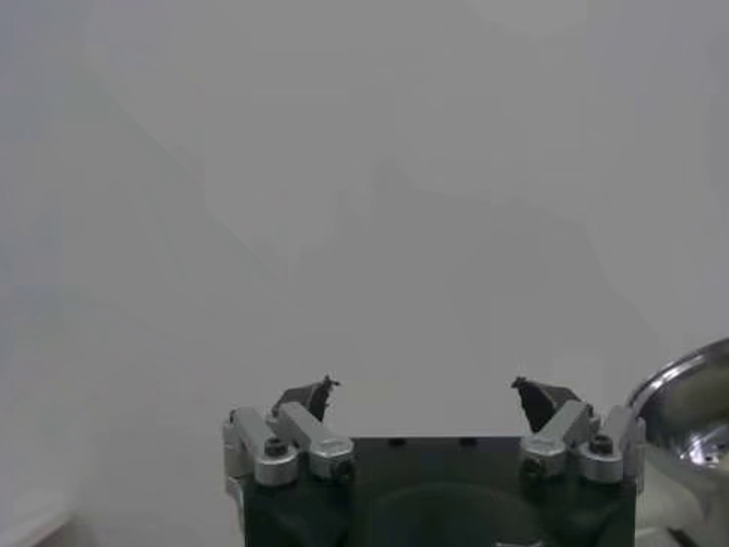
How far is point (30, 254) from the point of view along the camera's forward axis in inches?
26.04

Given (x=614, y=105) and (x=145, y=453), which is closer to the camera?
(x=614, y=105)

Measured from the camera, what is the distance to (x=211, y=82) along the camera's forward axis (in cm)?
64.1

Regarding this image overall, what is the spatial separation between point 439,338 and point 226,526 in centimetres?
37.5

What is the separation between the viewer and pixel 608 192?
60.9 cm

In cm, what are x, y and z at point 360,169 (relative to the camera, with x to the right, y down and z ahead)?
(-0.4, -13.2, 63.2)

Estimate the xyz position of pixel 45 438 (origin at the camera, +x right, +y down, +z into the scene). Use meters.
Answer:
(-0.416, 0.216, 0.667)

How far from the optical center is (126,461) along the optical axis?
661mm

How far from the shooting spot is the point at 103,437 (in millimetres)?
662

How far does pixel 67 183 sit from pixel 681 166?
2.591ft

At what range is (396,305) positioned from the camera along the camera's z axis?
0.634 metres

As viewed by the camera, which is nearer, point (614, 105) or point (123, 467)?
point (614, 105)

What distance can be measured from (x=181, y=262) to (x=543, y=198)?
1.551ft

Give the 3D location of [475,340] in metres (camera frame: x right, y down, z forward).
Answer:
(0.145, 0.086, 0.628)

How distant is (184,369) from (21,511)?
287mm

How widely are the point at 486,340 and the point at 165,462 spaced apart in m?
0.449

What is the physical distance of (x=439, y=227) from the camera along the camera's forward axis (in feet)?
2.058

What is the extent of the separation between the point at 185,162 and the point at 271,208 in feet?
0.408

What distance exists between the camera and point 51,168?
2.153 ft

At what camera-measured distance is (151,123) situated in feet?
2.122
